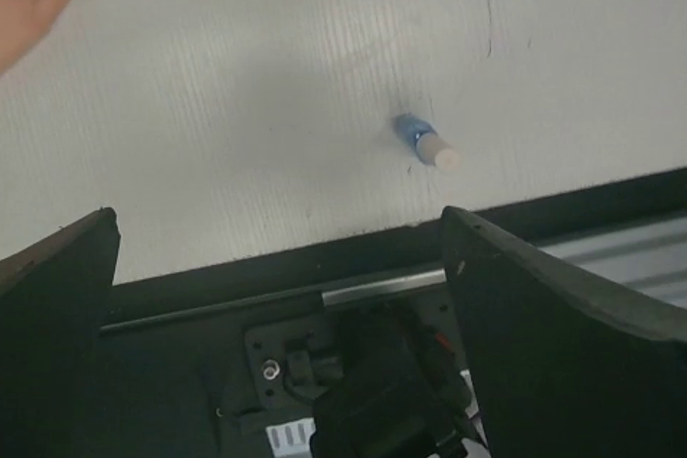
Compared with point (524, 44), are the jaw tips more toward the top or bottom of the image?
Bottom.
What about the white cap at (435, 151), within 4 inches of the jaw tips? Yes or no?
No.
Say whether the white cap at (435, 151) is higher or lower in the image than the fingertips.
Higher.
